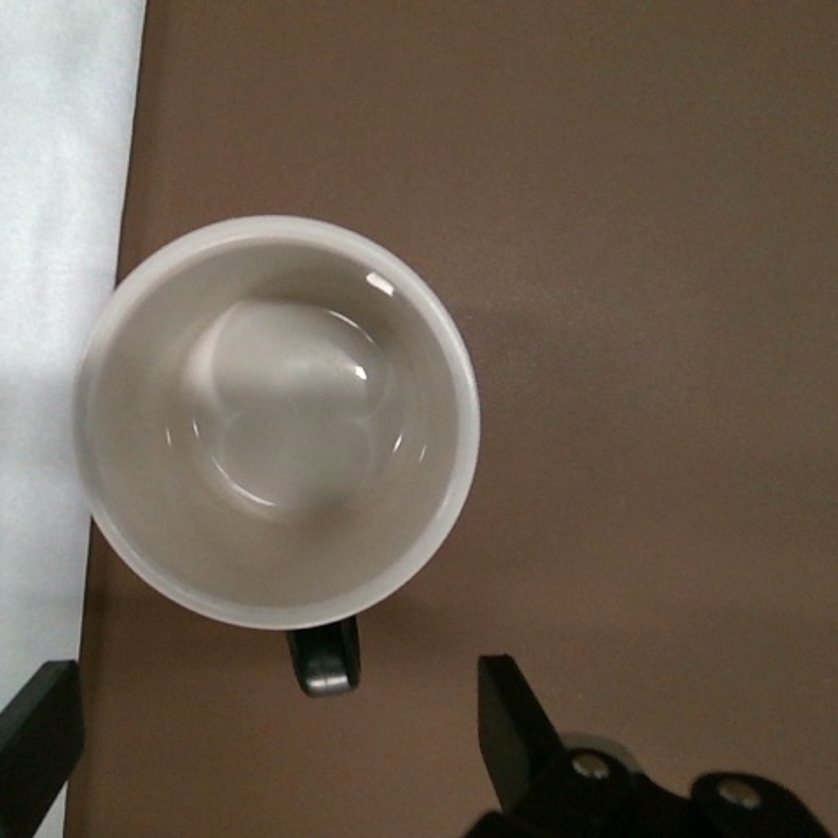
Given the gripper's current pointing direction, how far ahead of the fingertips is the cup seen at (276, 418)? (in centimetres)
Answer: 8.2 centimetres
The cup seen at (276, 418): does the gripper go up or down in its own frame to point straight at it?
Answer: up
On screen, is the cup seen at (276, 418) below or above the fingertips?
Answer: above
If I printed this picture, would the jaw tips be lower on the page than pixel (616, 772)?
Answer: no
